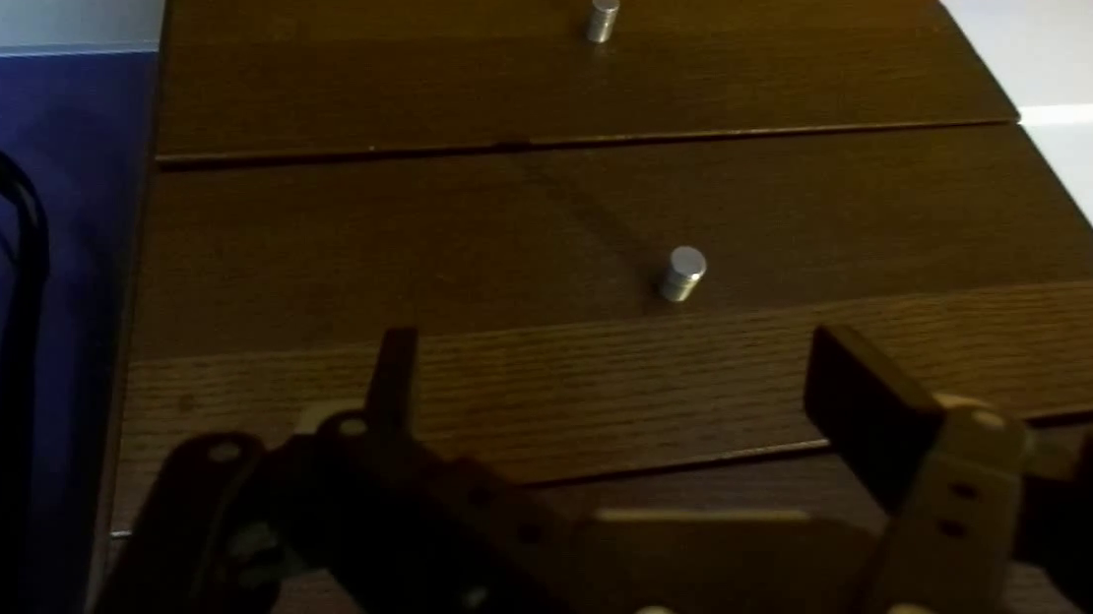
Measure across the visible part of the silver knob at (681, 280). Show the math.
True span ≈ 1.9 cm
Opposite edges: (675, 302), (692, 247)
Apparent span = √((692 - 675)² + (302 - 247)²) = 58 px
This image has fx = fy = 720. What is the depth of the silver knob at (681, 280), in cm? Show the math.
Depth = focal length · true span / apparent span = 720 · 1.9 / 58 = 23.6 cm
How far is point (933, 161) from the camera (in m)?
0.276
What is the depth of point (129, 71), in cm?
77.1
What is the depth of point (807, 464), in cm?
21.2
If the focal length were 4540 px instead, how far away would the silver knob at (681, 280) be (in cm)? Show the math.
Depth = focal length · true span / apparent span = 4540 · 1.9 / 58 = 148.7 cm
